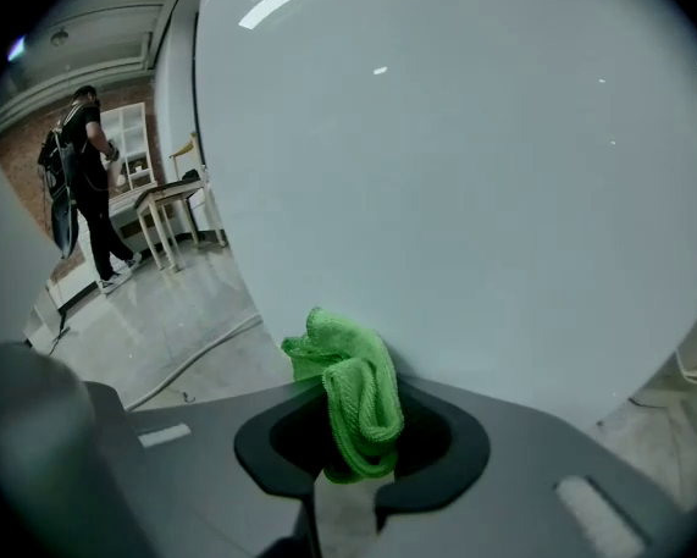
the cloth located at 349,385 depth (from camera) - 8 cm
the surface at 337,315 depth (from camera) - 11 cm
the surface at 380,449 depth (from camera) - 7 cm
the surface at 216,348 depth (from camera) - 28 cm
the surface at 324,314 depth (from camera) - 12 cm
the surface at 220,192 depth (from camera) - 12 cm
